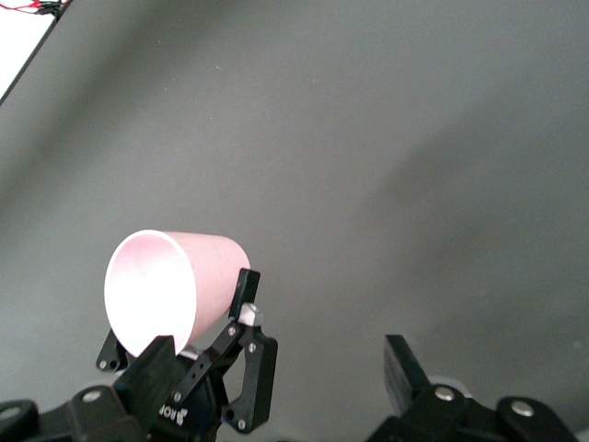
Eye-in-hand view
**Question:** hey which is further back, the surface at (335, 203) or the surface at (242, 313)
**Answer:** surface at (335, 203)

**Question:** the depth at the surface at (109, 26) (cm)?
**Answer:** 58.4

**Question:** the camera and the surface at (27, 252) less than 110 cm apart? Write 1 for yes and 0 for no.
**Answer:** 1

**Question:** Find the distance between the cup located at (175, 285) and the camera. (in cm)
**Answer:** 24.6

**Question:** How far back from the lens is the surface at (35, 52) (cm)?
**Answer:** 61.9

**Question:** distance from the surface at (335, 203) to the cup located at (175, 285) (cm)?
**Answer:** 40.8

